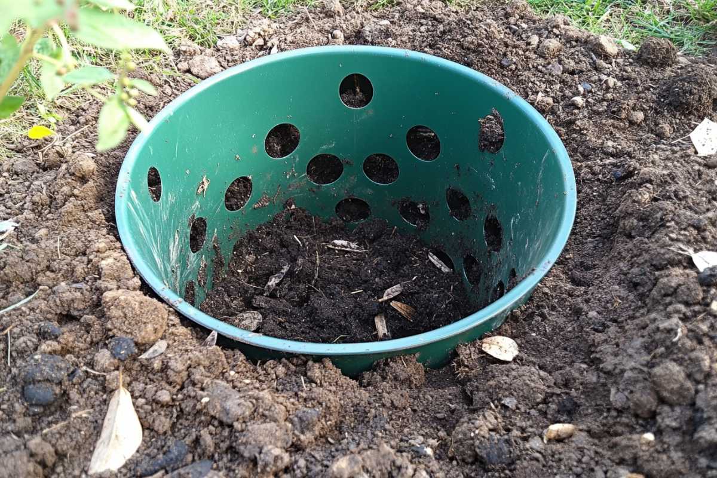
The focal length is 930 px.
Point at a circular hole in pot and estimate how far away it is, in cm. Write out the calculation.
Location: (491, 132)
Edges: (489, 151), (495, 108)
Apparent span = √((495 − 489)² + (151 − 108)²) = 43 px
True span ≈ 3.3 cm
Distance = focal length × true span / apparent span = 930 × 3.3 / 43 = 71.4 cm
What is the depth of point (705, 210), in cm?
63.9
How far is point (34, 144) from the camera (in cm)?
70.5
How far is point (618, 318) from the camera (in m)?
0.607
